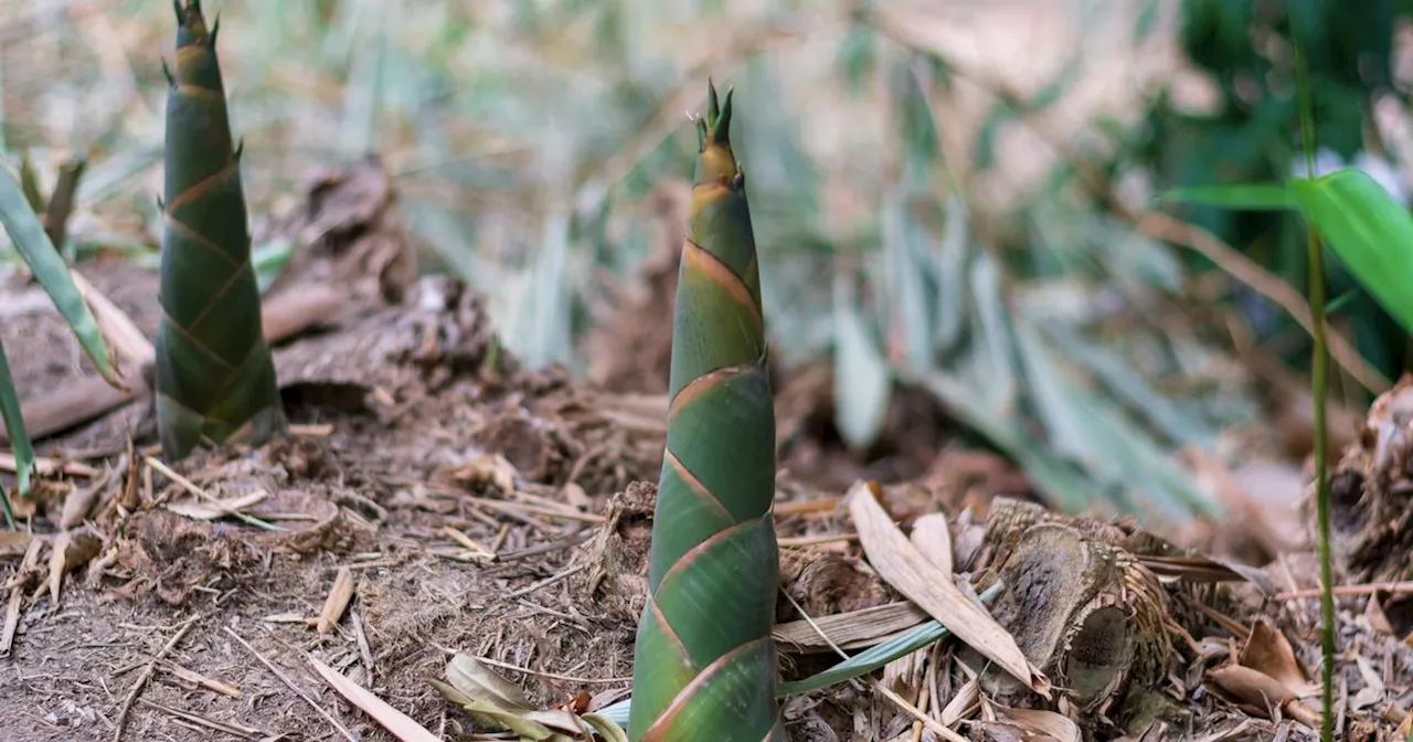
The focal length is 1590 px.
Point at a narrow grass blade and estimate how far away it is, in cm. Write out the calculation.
Location: (847, 666)
Edges: (598, 714), (999, 592)
Apparent size = sqrt((999 - 598)^2 + (714 - 592)^2) = 419 px
Real size: about 18.9 cm
Distance = focal length * real size / apparent size = 1590 * 18.9 / 419 = 71.7 cm
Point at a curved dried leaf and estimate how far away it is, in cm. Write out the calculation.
Location: (485, 682)
Edges: (447, 663), (531, 708)
Apparent size = sqrt((531 - 447)^2 + (708 - 663)^2) = 95 px
Real size: about 4.5 cm
Distance = focal length * real size / apparent size = 1590 * 4.5 / 95 = 75.3 cm
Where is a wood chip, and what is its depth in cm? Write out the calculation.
Location: (936, 590)
Edges: (846, 499), (1049, 697)
Apparent size = sqrt((1049 - 846)^2 + (697 - 499)^2) = 284 px
Real size: about 14.0 cm
Distance = focal length * real size / apparent size = 1590 * 14.0 / 284 = 78.4 cm
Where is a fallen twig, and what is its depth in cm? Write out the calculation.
Location: (149, 676)
Edges: (114, 741), (192, 616)
Apparent size = sqrt((192 - 114)^2 + (741 - 616)^2) = 147 px
Real size: about 6.7 cm
Distance = focal length * real size / apparent size = 1590 * 6.7 / 147 = 72.5 cm
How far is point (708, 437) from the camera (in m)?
0.649
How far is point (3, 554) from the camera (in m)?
0.814
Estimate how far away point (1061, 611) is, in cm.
75.5
